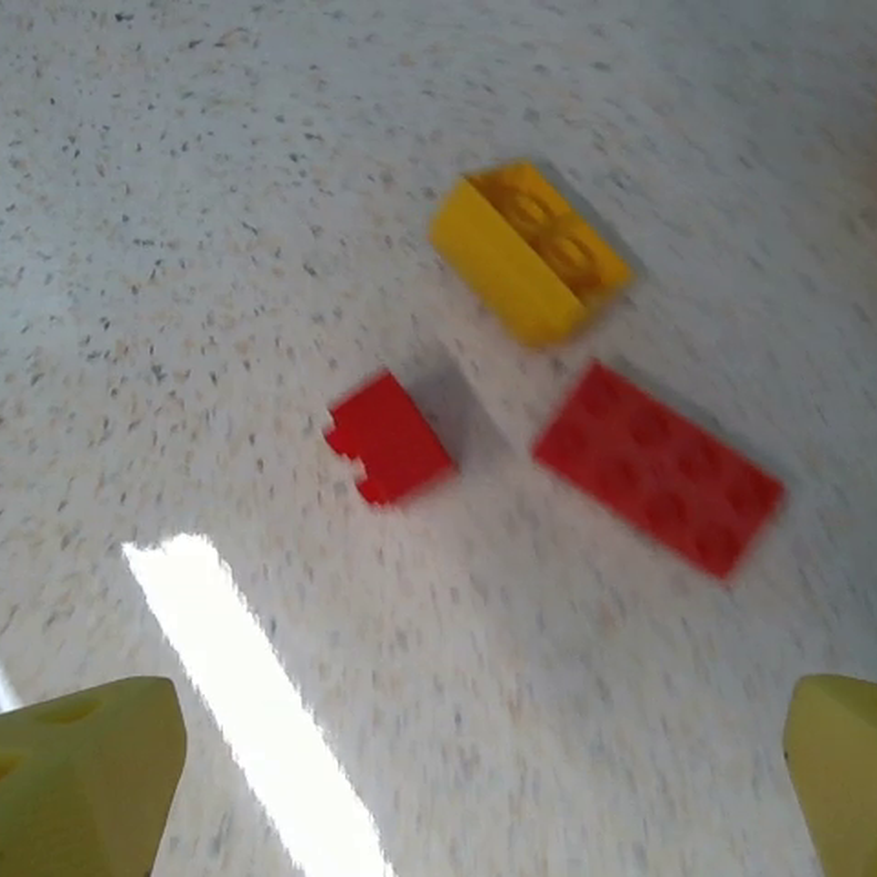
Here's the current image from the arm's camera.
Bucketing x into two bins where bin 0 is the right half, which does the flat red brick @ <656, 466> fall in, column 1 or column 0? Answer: Column 0
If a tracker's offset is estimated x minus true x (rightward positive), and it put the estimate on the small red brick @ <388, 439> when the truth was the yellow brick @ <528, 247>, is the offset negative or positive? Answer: Negative
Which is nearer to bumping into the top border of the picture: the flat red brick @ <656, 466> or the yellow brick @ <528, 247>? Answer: The yellow brick
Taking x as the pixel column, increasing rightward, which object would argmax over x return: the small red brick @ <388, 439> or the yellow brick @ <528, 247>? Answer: The yellow brick
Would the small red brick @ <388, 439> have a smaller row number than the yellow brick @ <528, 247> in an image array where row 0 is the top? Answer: No
